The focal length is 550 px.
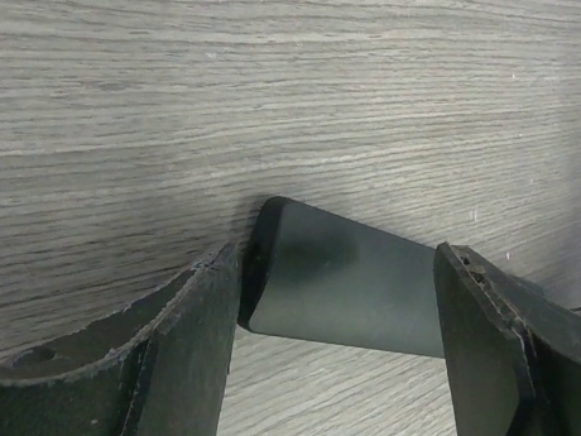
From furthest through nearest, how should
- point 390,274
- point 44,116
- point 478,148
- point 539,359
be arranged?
1. point 478,148
2. point 390,274
3. point 44,116
4. point 539,359

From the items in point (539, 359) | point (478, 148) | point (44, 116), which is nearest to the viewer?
point (539, 359)

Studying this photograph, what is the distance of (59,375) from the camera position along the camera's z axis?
64 mm

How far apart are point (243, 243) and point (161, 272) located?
0.024 metres

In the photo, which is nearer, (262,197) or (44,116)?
(44,116)

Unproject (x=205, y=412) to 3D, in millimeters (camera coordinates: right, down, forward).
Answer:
(-16, 39, 113)

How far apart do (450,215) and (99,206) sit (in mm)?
130

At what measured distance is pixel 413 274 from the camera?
184 millimetres

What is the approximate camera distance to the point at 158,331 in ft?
0.291

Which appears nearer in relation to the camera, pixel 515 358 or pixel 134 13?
pixel 515 358

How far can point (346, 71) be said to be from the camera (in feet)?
0.562

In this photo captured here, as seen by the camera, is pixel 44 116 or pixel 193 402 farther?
pixel 44 116

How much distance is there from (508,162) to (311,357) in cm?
12.2

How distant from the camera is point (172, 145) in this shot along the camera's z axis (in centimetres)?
14.3

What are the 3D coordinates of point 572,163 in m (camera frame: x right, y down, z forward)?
(0.142, -0.027, 0.258)

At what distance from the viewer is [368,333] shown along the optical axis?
0.580ft

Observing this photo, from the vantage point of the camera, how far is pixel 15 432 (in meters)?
0.053

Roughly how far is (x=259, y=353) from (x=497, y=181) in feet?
0.411

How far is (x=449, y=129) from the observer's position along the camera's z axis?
202 mm

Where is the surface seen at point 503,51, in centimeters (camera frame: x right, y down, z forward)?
(8.9, -7.0, 21.6)

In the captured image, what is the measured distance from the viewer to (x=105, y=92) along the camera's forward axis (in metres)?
0.132

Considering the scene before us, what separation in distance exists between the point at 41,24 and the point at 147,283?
6.5 centimetres

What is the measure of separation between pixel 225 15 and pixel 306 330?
0.301ft
